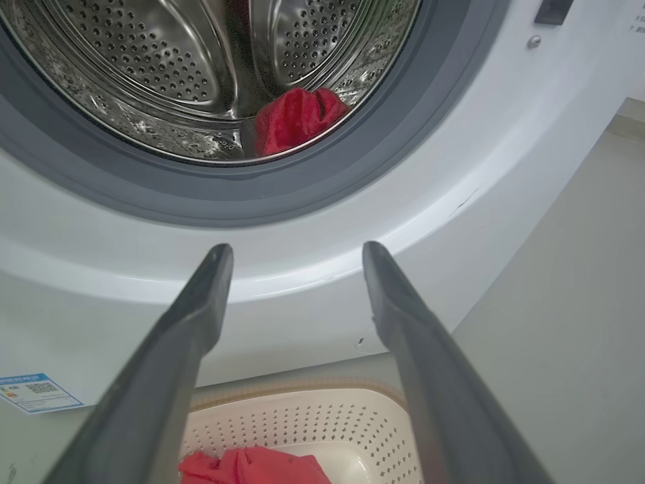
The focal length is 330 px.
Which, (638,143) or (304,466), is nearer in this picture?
(304,466)

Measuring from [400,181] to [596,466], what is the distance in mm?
503

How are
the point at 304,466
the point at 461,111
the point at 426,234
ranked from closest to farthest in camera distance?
the point at 461,111 < the point at 426,234 < the point at 304,466

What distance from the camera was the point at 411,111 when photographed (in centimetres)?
25.1

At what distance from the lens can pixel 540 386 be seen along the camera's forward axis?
538 millimetres

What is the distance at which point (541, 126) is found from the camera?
0.266 m

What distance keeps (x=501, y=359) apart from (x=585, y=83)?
0.461 metres

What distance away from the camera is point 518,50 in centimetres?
23.3

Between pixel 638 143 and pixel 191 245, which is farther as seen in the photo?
pixel 638 143

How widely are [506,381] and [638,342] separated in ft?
0.942

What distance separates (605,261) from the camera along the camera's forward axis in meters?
0.745

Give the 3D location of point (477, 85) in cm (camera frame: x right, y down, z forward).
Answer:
(11.4, -11.6, 24.7)

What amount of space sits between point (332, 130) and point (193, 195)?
0.497 feet

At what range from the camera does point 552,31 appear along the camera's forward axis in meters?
0.227

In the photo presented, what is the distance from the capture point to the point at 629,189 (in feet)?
3.120

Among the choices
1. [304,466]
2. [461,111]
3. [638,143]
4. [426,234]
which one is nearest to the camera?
[461,111]

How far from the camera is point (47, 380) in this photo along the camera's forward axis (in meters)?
0.354

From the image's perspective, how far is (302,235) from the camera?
314mm

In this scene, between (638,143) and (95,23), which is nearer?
(95,23)

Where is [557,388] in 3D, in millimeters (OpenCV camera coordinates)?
(369, 231, 539)

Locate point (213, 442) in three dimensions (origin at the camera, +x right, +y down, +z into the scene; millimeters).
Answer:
(-127, 235, 387)

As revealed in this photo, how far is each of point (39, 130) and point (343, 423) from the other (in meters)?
0.416

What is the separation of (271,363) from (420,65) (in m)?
0.389
